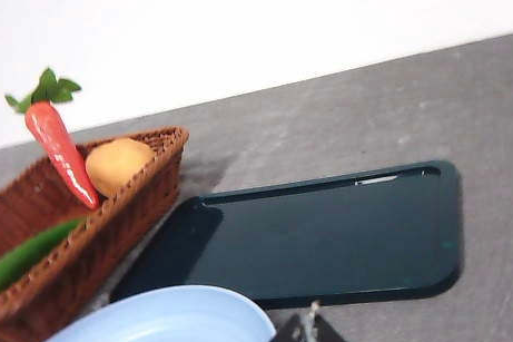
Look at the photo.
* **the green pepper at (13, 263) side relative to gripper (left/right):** left
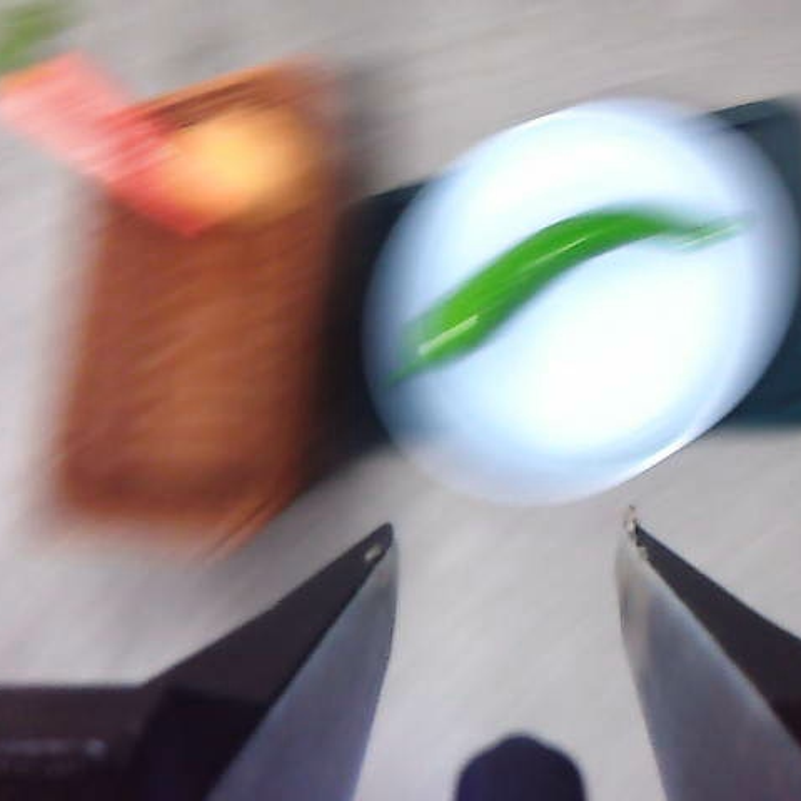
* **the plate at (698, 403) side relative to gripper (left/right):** right
